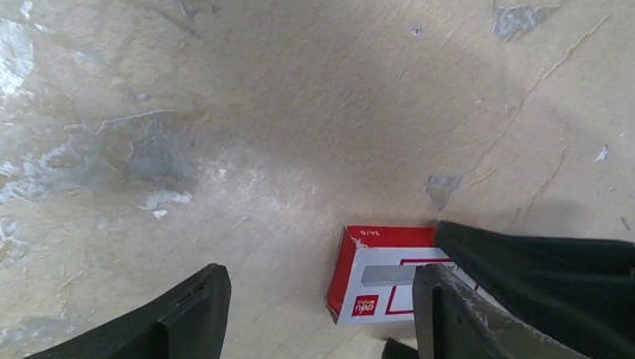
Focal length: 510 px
- the surface at (463, 30) depth: 7 inches
- depth to the surface at (498, 251): 7 inches
- the surface at (367, 43) observed depth: 7 inches
- the surface at (273, 328) to the surface at (294, 91) dist: 4 inches
- farther item, the surface at (563, 226) vs the surface at (294, 91): the surface at (563, 226)
